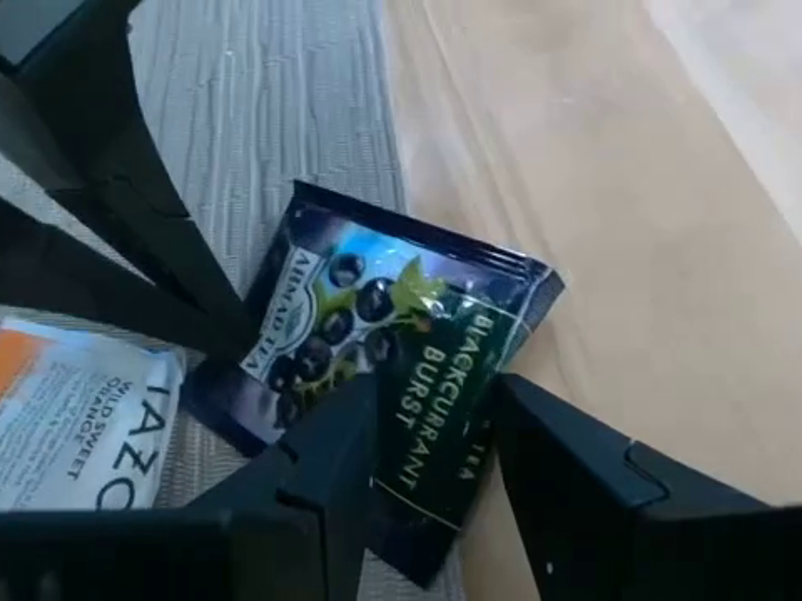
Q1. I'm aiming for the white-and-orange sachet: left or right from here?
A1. Hmm, left.

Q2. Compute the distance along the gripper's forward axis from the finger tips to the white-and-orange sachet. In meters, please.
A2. About 0.027 m.

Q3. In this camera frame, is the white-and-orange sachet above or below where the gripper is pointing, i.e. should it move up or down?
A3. Shift down, then it points at the white-and-orange sachet.

